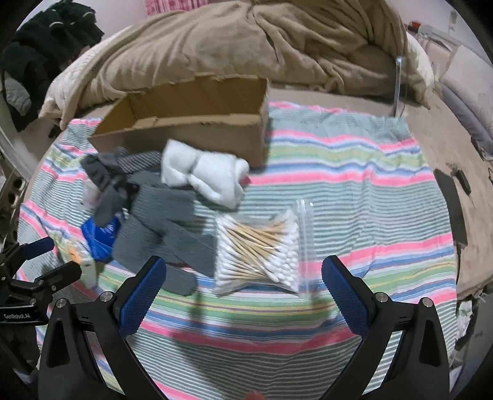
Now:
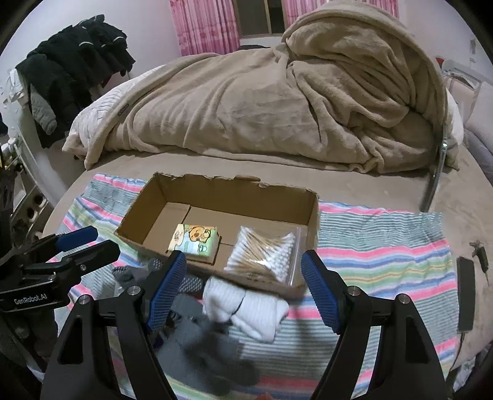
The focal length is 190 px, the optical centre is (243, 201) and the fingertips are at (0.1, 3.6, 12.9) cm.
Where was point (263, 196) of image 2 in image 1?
[221, 91]
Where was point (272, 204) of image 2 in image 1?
[230, 96]
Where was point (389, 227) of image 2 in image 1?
[351, 123]
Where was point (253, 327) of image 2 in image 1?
[212, 185]
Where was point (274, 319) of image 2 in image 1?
[232, 172]
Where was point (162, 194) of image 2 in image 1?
[132, 112]
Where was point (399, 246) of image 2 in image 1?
[363, 138]
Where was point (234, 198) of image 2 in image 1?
[196, 100]
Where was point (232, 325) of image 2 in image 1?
[191, 188]
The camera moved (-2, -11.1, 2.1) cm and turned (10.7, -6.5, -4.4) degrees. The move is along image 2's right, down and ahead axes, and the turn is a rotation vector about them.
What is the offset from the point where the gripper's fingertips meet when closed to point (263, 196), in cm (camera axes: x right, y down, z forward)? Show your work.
Match in image 1: (221, 91)
Lens distortion: too large to triangulate
Depth ≈ 25.5 cm
Right of the camera = (x - centre x) × depth / focal length = (263 - 243) × 25.5 / 190 = 2.7 cm
Down from the camera = (y - centre y) × depth / focal length = (196 - 201) × 25.5 / 190 = -0.7 cm
Offset = (right, down, depth) - fingertips = (2.7, -0.7, 25.5) - (0.1, 3.6, 12.9) = (2.6, -4.3, 12.6) cm
Between the fingers? no
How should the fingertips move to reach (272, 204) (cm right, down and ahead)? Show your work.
Match in image 1: (230, 96)
Lens distortion: too large to triangulate
Depth ≈ 25.8 cm
Right of the camera = (x - centre x) × depth / focal length = (272 - 243) × 25.8 / 190 = 3.9 cm
Down from the camera = (y - centre y) × depth / focal length = (204 - 201) × 25.8 / 190 = 0.4 cm
Offset = (right, down, depth) - fingertips = (3.9, 0.4, 25.8) - (0.1, 3.6, 12.9) = (3.8, -3.2, 12.9) cm
Between the fingers? no
